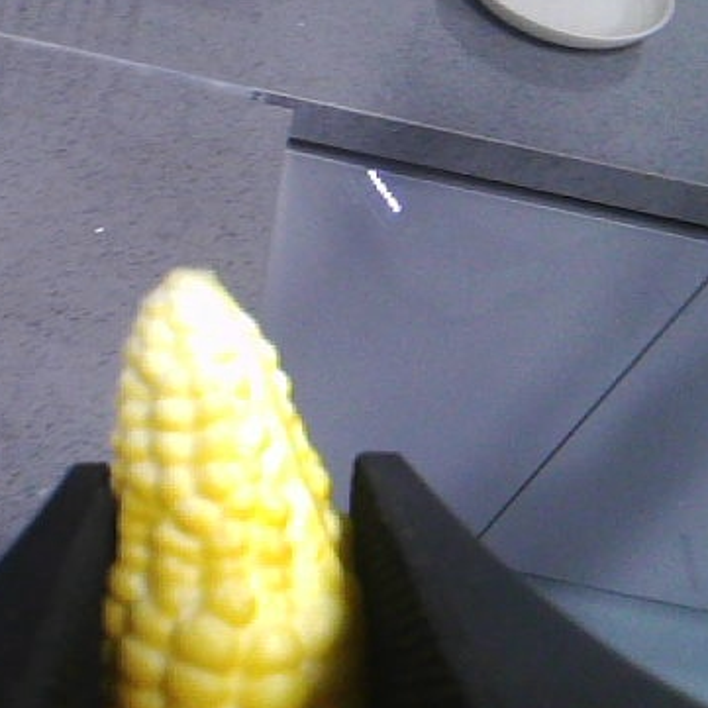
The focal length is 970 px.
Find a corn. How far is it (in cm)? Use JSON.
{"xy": [236, 646], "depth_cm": 8.6}
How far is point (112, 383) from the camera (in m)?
0.553
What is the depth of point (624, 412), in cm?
100.6
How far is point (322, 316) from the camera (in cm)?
94.1
